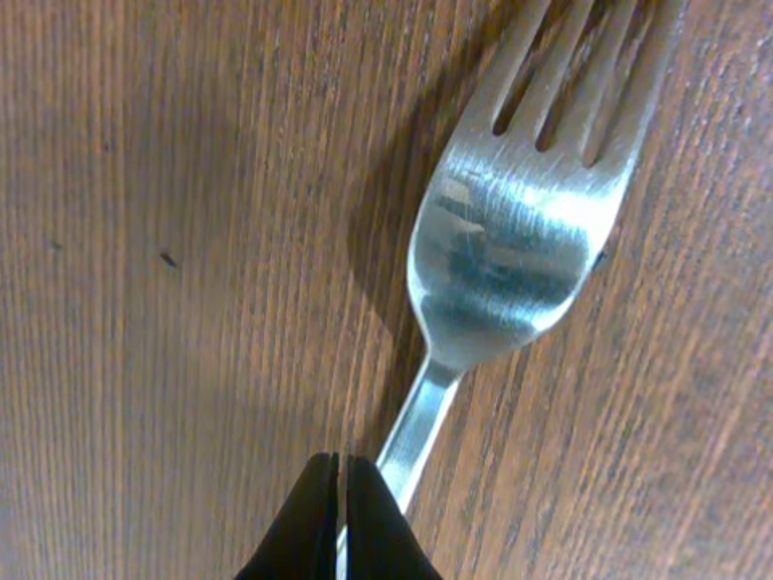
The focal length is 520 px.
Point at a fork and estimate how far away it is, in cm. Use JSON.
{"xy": [522, 202], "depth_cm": 8.4}
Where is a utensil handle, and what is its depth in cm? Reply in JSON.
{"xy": [429, 400], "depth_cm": 10.2}
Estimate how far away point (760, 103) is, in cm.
7.7
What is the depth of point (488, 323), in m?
0.090
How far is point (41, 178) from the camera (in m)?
0.124
